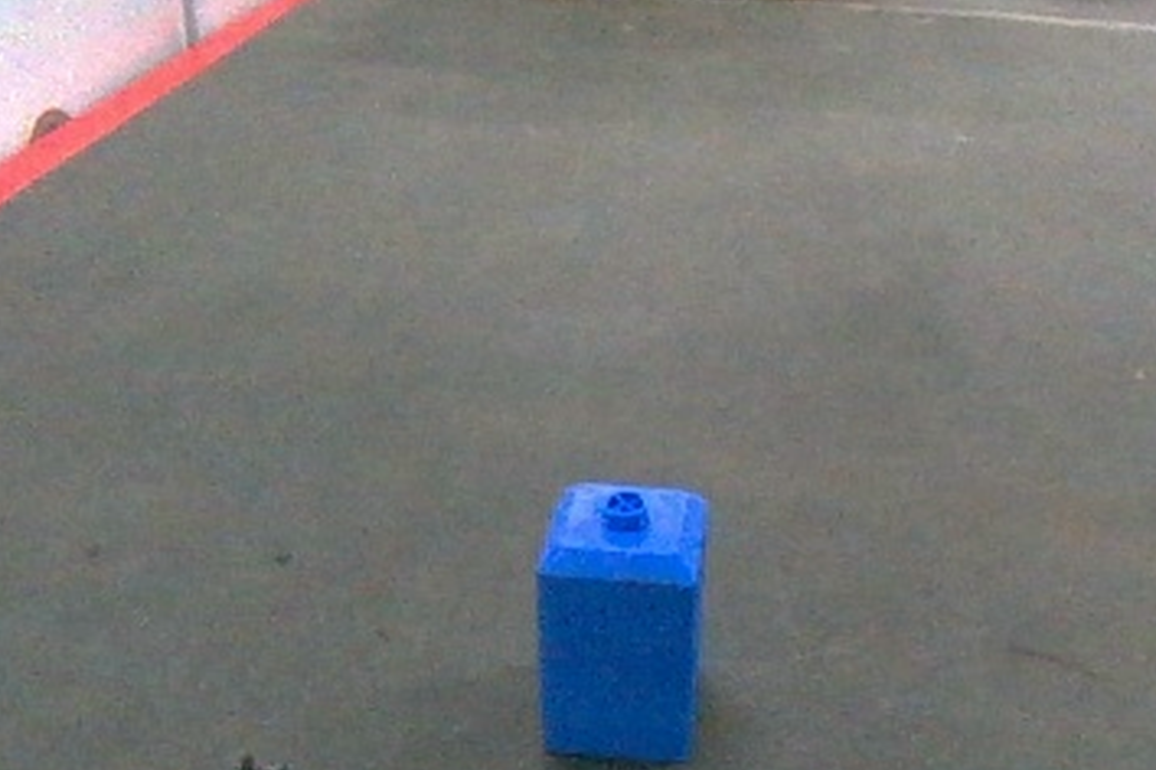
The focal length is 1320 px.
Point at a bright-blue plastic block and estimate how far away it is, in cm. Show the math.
Pixel: (625, 553)
Opposite edges: (614, 757), (626, 486)
Apparent span = sqrt((626 - 614)**2 + (757 - 486)**2) = 271 px
Actual span ~ 8.2 cm
Depth = focal length * actual span / apparent span = 1320 * 8.2 / 271 = 39.9 cm
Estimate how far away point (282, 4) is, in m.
1.335
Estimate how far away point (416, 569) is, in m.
0.481
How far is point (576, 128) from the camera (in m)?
0.982
